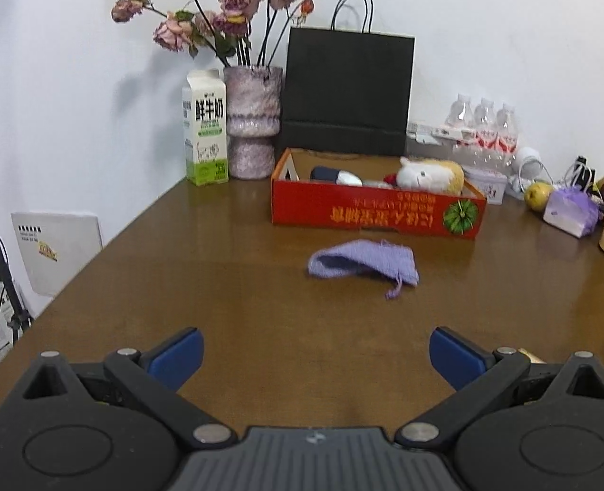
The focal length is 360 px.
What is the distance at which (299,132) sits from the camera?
69.5 cm

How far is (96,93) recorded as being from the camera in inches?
30.54

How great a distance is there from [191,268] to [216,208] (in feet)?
0.652

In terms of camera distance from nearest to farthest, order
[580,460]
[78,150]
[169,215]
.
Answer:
[580,460] → [169,215] → [78,150]

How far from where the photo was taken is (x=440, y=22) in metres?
0.659

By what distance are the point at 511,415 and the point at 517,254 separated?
1.690 feet

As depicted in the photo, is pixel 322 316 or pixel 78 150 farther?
pixel 78 150

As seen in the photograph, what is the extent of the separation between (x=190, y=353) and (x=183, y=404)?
0.059 metres

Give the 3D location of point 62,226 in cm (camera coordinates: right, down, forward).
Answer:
(-76.8, -5.9, 94.4)

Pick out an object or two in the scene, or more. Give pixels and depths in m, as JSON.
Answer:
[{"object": "red cardboard box", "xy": [378, 211], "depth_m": 0.509}, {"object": "purple knitted pouch", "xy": [363, 264], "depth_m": 0.413}, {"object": "brown wooden table", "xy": [224, 259], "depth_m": 0.433}, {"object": "plush toy", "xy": [431, 174], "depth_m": 0.491}]

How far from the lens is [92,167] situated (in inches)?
34.15

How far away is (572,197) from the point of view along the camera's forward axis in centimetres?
55.8

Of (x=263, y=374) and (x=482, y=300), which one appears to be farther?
(x=482, y=300)

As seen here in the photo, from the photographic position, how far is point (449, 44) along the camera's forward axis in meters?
0.680

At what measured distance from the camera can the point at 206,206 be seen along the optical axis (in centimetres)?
59.2

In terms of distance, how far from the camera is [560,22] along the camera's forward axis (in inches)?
23.54

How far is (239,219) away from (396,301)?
0.938 feet

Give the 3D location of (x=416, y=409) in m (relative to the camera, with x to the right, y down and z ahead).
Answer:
(0.085, 0.124, 0.237)
